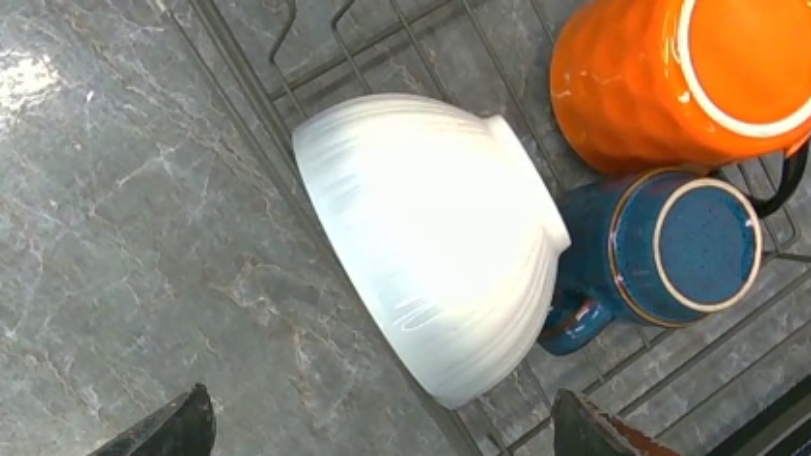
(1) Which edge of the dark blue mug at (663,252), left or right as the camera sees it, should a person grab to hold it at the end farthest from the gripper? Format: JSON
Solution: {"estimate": "right"}
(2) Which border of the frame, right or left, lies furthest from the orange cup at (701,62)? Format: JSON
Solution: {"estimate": "left"}
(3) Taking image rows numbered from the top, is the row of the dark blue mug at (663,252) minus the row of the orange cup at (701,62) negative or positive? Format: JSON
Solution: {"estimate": "positive"}
